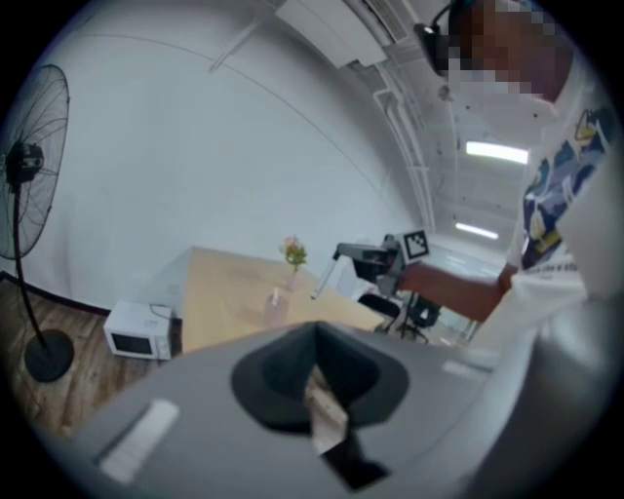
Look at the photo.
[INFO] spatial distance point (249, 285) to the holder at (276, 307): 0.3 metres.
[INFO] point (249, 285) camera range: 0.7 metres.
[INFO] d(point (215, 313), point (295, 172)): 1.2 metres.
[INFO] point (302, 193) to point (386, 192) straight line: 1.8 metres.
